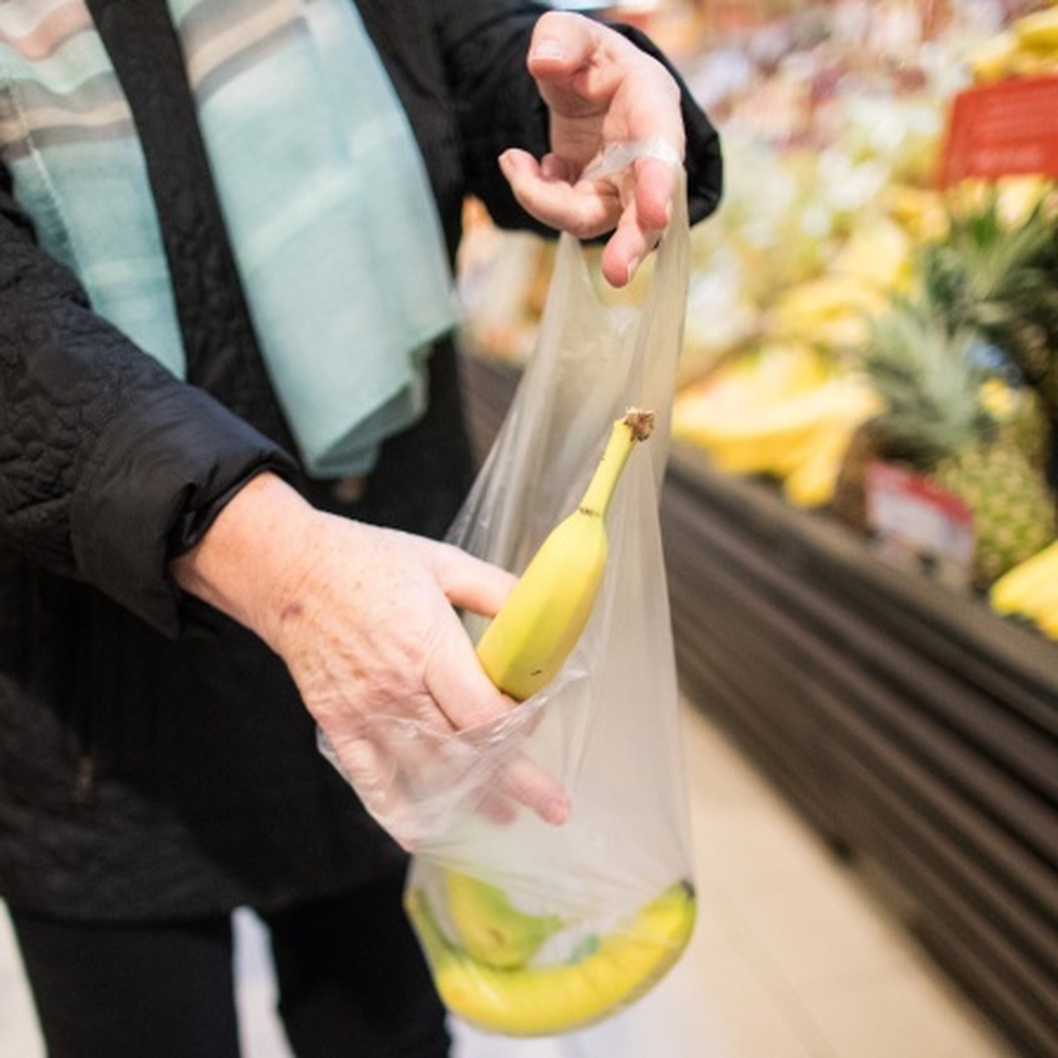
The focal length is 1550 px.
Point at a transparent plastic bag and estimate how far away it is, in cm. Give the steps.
Pixel: (589, 726)
Edges: (532, 1030), (631, 145)
Size in pixels = sqrt((631 - 532)^2 + (1030 - 145)^2) = 891 px
Real size: about 48.8 cm
Distance from the camera = focal length * real size / size in pixels = 1550 * 48.8 / 891 = 84.9 cm
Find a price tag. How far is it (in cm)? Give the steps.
Pixel: (919, 525)
Edges: (867, 468), (969, 582)
Size in pixels = sqrt((969 - 867)^2 + (582 - 468)^2) = 153 px
Real size: about 13.8 cm
Distance from the camera = focal length * real size / size in pixels = 1550 * 13.8 / 153 = 139.8 cm
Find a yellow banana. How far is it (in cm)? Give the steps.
Pixel: (558, 582)
Edges: (506, 693), (643, 412)
Size in pixels = sqrt((643 - 506)^2 + (693 - 412)^2) = 313 px
Real size: about 14.0 cm
Distance from the camera = focal length * real size / size in pixels = 1550 * 14.0 / 313 = 69.3 cm
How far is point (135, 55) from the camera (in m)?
0.799
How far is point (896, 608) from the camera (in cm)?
145.1
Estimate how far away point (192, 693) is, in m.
0.875
